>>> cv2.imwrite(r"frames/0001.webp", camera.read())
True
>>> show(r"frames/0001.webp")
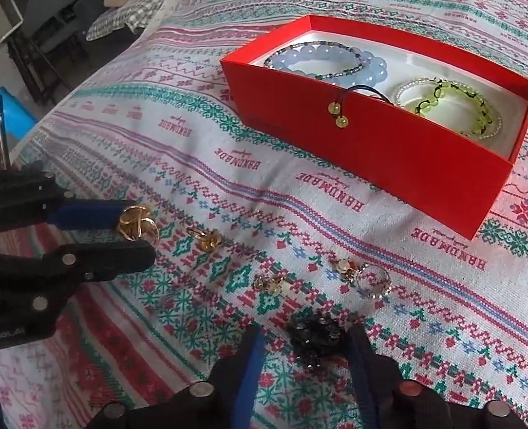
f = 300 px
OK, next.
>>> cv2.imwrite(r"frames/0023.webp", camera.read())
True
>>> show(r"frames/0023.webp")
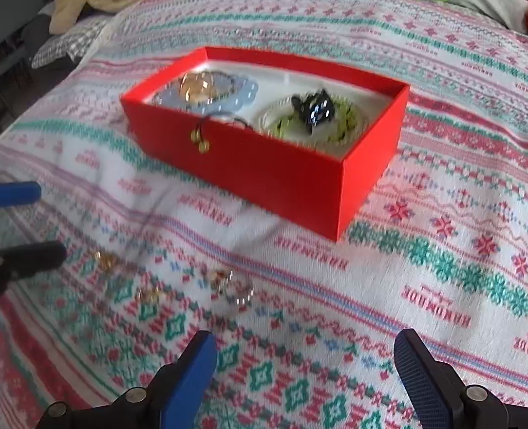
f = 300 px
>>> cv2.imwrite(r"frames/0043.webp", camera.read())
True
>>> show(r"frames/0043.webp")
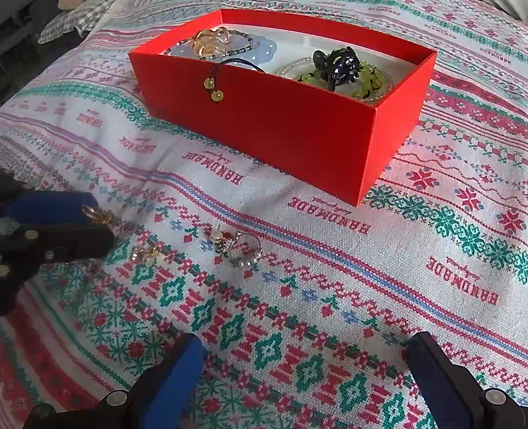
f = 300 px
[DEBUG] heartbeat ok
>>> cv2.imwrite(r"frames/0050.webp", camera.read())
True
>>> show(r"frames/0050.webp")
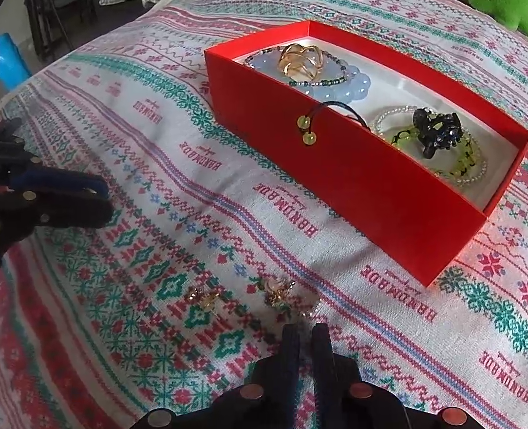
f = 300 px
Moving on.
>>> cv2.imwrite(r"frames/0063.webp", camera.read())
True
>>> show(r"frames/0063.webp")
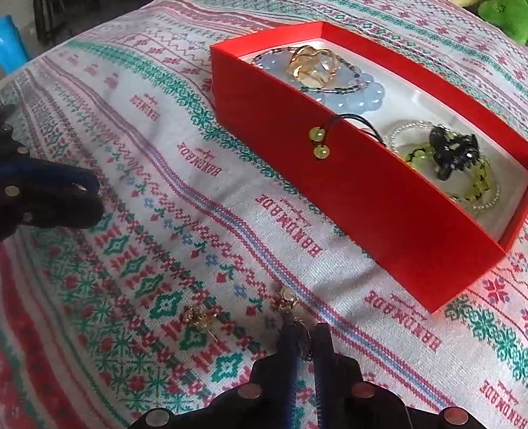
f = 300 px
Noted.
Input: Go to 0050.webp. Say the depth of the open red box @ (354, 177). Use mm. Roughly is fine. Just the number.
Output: 127
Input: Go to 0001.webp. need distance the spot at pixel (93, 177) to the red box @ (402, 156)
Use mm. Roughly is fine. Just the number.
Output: 239
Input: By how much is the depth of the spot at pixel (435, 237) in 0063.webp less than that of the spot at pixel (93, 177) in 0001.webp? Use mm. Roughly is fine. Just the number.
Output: 138
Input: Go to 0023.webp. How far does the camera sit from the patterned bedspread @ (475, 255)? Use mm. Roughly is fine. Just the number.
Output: 137
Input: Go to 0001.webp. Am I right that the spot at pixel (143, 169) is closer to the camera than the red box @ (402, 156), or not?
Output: no
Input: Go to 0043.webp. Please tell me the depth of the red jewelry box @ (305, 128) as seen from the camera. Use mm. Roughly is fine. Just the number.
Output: 128
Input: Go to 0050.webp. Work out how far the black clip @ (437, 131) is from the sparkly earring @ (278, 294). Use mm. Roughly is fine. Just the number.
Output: 108
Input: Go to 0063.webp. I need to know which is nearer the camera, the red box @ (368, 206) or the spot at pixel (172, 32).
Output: red box @ (368, 206)
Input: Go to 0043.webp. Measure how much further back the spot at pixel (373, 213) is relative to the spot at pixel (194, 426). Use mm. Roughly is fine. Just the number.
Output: 53
